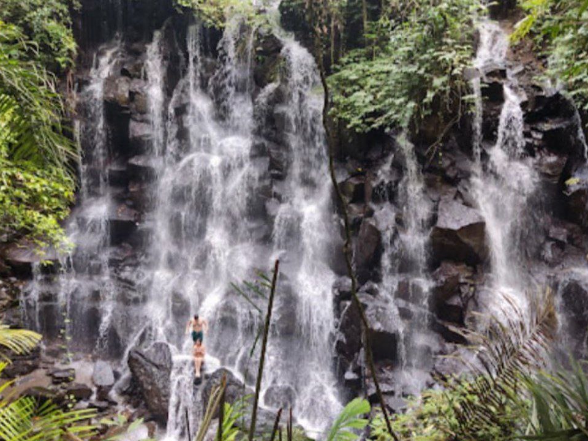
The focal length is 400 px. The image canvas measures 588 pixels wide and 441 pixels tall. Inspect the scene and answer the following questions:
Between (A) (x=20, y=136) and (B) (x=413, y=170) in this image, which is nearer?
(A) (x=20, y=136)

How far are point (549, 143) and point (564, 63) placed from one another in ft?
7.32

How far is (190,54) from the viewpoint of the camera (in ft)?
51.6

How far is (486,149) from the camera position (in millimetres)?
10550

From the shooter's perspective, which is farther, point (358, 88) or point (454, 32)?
point (358, 88)

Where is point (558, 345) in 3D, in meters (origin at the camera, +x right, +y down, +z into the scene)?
(4.87, 2.30, 7.23)

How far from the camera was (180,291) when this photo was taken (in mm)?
11045

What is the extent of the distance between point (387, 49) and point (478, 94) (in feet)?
11.2

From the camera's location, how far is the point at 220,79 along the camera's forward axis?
1546 centimetres

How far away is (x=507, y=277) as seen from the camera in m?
9.40

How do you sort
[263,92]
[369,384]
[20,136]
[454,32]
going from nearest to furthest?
[20,136], [369,384], [454,32], [263,92]

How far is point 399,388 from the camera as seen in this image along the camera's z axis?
8.09 meters

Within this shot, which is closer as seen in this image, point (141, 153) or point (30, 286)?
point (30, 286)

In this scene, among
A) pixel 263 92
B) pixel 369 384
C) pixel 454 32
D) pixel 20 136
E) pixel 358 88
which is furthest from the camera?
pixel 263 92

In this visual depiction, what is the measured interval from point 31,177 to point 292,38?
1161 centimetres

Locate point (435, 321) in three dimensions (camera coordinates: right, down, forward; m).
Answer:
(3.25, 2.31, 9.05)

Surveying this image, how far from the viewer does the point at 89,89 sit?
1422 cm

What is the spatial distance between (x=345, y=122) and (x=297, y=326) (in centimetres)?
601

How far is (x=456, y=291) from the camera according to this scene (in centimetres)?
910

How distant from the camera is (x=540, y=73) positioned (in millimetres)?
10572

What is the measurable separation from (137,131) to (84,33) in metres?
5.21

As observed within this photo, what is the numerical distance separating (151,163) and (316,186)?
5631 mm

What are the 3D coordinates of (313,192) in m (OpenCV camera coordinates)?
(0.63, -0.88, 12.58)
